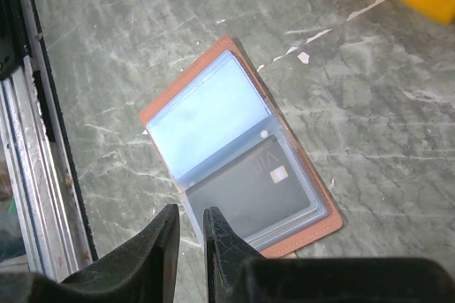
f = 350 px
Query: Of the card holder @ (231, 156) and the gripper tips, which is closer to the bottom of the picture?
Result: The gripper tips
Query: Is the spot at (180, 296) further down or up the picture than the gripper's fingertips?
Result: Down
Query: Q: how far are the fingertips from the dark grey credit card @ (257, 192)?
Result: 10.0cm
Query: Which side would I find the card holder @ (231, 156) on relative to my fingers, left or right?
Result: Right
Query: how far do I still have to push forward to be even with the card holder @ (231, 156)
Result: 8.6cm
